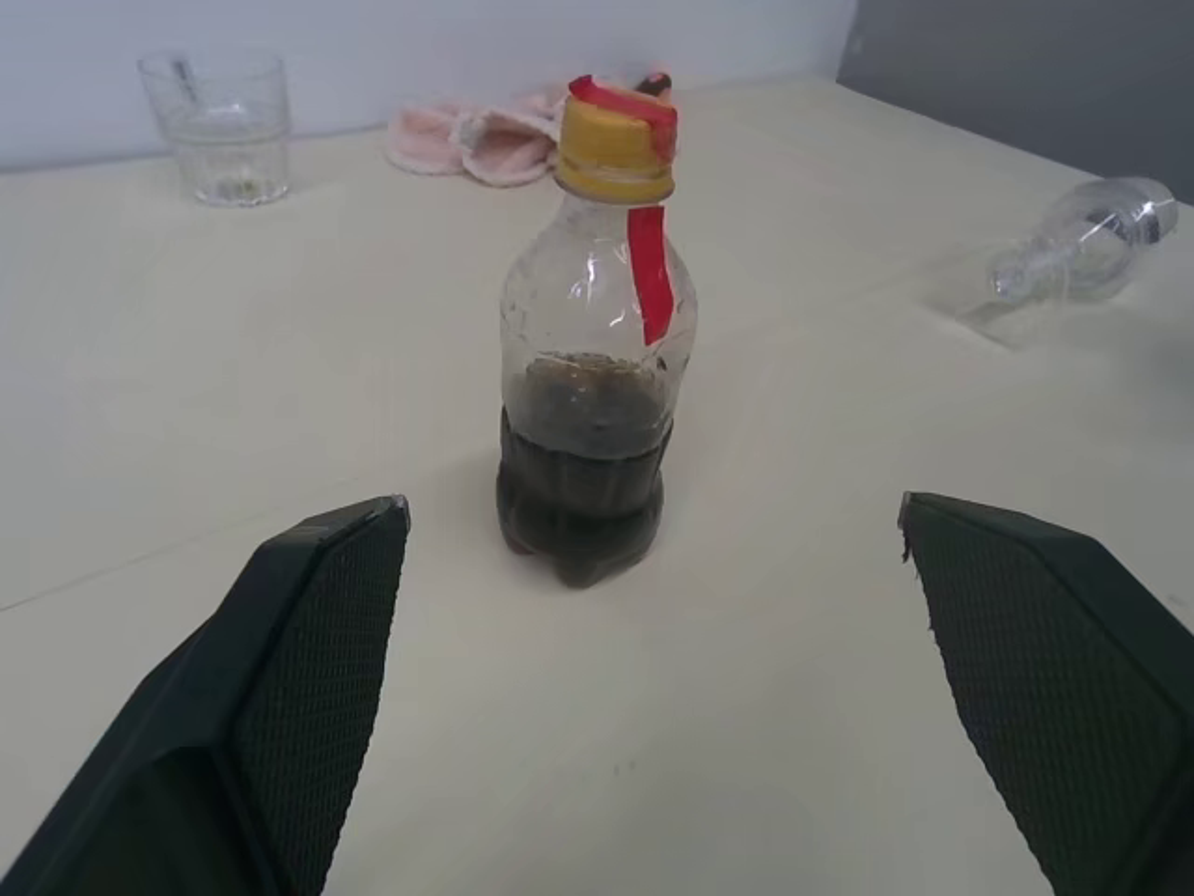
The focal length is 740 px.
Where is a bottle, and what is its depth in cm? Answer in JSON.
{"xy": [599, 299], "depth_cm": 20.4}
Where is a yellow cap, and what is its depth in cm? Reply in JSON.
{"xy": [616, 131], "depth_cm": 17.3}
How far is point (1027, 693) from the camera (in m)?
0.075
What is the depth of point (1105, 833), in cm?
6.5
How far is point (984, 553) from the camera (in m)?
0.084
